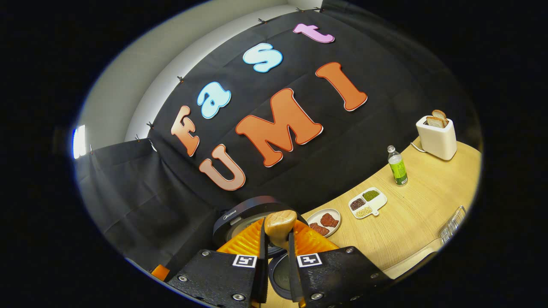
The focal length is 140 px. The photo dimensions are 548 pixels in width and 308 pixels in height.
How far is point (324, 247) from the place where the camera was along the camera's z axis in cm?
7.9

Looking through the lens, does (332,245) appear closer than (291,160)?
Yes

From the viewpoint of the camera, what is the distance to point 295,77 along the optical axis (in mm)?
569

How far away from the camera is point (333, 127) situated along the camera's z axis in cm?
61.2

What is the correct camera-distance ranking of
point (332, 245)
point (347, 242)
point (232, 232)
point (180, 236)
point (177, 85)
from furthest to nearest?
point (177, 85) → point (180, 236) → point (347, 242) → point (232, 232) → point (332, 245)

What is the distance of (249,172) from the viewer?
0.78 m

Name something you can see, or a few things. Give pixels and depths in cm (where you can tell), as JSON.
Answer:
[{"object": "bottle", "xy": [397, 166]}, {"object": "toaster", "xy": [436, 136]}, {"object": "plate", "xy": [316, 217], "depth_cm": 62.6}, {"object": "divided dish", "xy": [367, 202], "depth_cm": 46.9}, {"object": "wooden spoon", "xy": [280, 226], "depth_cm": 10.5}]

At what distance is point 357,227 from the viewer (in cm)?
39.8

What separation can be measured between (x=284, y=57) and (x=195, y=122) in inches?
27.03

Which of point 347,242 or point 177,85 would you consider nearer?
point 347,242

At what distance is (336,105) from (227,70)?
656 mm

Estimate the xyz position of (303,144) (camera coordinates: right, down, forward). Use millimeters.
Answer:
(137, -69, 667)

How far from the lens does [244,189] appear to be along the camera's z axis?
2.708 ft

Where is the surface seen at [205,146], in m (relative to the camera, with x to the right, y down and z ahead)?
(-0.447, -0.072, 0.783)

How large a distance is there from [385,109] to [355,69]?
289mm

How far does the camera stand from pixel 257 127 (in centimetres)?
67.9

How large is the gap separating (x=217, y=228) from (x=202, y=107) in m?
0.79

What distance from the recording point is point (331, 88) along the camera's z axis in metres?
0.55
